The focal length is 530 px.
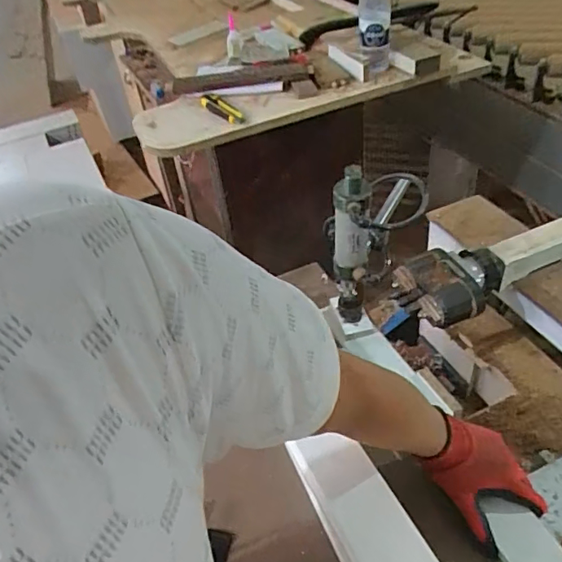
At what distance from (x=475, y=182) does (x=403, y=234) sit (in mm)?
814

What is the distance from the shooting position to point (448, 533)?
612 mm

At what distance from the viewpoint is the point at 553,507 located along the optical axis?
0.69 m

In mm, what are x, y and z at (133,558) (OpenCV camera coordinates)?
(-55, 103, 196)

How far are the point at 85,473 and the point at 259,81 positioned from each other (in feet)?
3.42

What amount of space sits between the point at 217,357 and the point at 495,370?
3.270 ft

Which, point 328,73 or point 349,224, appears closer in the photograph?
point 349,224

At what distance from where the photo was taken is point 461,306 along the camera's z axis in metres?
0.85

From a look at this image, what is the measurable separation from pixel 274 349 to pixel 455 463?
1.422 ft

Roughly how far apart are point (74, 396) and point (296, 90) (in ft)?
3.44

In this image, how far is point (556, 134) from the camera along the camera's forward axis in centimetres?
138.8

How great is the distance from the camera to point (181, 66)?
1.28 metres

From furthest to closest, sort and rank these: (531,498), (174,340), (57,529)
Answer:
(531,498) > (174,340) > (57,529)

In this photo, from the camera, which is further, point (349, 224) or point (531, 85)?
point (531, 85)

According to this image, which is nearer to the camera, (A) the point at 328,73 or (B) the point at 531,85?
(A) the point at 328,73

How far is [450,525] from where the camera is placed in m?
0.61

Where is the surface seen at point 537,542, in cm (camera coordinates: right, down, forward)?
(28.4, 28.9, 58.7)

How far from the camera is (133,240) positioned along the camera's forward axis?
21.2 cm

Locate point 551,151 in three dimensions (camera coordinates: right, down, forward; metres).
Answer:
(0.731, -0.352, 1.437)

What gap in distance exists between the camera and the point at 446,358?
123.3cm

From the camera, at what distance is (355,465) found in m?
0.54

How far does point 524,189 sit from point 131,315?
160.6cm

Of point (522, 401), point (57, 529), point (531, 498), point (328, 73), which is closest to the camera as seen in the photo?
point (57, 529)
